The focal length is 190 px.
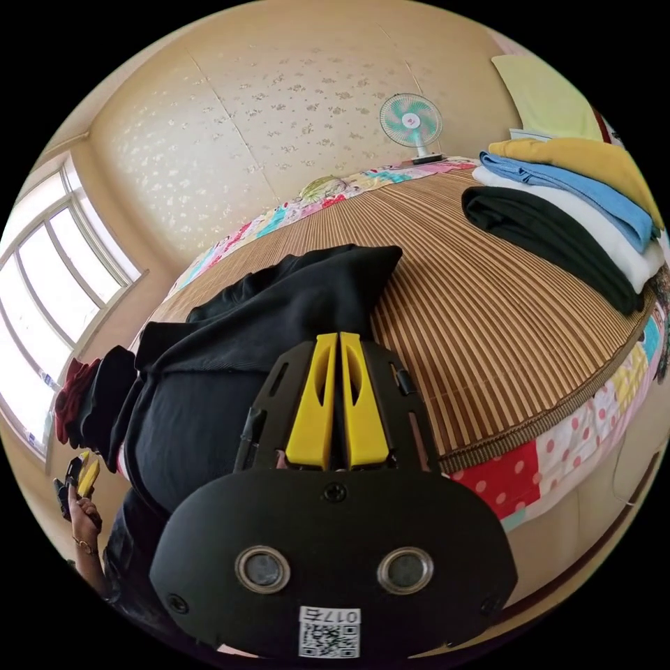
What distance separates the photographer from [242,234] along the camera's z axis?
4.075 ft

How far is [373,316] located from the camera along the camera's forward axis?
0.233 meters

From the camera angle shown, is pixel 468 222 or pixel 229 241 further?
pixel 229 241

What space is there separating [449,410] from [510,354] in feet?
0.270

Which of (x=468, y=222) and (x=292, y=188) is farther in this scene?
(x=292, y=188)

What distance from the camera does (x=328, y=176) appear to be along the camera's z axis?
114.9 centimetres

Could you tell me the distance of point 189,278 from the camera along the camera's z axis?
44.07 inches

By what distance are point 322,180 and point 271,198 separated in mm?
529

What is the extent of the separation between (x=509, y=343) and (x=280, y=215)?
143.7cm

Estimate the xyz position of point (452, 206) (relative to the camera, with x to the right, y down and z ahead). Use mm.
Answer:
(295, -335, 367)

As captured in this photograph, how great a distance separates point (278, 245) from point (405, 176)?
0.738 meters

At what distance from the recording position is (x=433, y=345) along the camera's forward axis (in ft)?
0.576

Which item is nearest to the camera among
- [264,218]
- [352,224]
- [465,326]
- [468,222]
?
[465,326]

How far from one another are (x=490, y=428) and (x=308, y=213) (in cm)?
104.9

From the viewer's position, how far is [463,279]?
215 mm

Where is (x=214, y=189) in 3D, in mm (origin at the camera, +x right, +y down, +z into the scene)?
(-1064, -1344, 1226)

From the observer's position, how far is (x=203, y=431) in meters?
0.201

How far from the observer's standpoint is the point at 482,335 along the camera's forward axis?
0.522ft

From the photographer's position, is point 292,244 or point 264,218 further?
point 264,218

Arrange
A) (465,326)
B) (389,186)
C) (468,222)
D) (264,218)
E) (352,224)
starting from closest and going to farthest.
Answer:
(465,326) < (468,222) < (352,224) < (389,186) < (264,218)

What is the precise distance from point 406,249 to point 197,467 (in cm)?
44.3

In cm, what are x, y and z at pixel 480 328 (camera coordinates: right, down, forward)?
(14.7, -1.3, 16.5)

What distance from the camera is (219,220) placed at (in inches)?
57.20
